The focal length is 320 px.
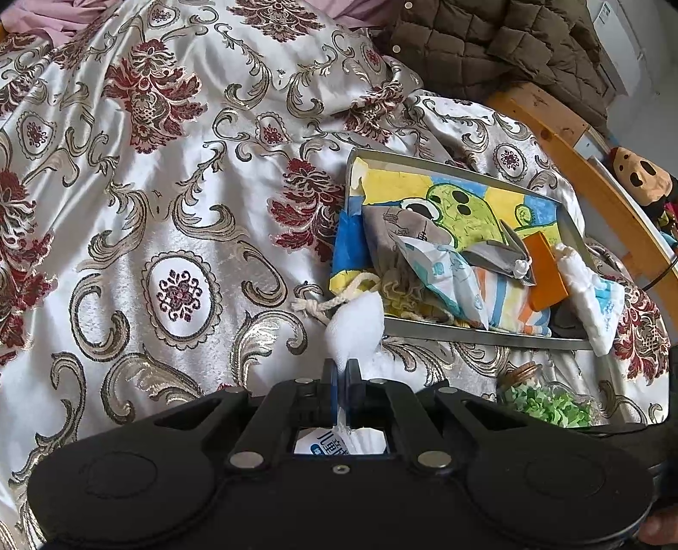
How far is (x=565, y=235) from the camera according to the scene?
41.5 centimetres

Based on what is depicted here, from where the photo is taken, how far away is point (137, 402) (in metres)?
0.15

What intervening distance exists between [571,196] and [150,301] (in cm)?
65.5

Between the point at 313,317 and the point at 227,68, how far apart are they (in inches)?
14.56

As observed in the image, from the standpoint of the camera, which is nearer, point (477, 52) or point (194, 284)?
point (194, 284)

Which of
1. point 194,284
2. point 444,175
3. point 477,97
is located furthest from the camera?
point 477,97

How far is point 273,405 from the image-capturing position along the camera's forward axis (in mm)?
84

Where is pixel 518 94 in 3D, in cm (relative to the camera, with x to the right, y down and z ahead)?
(41.3, -42.5, 57.3)

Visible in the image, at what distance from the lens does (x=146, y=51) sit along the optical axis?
11.90 inches

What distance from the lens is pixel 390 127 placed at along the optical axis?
0.56 metres

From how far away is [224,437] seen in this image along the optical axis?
0.231ft

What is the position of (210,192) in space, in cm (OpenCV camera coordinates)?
(-13.3, -8.7, 30.7)

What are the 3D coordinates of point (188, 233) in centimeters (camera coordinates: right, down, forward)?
(-13.2, -3.8, 26.0)

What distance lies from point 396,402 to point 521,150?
0.61 meters

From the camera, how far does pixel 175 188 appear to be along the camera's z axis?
0.29 meters

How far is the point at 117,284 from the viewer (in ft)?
0.64

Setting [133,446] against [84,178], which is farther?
[84,178]

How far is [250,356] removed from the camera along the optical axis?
0.22 meters

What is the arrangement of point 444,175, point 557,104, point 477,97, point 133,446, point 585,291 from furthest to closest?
1. point 477,97
2. point 557,104
3. point 444,175
4. point 585,291
5. point 133,446

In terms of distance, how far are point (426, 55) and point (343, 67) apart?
0.951 feet

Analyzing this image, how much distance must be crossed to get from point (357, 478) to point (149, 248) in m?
0.25

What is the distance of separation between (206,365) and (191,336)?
2.4cm

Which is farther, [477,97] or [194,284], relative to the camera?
[477,97]
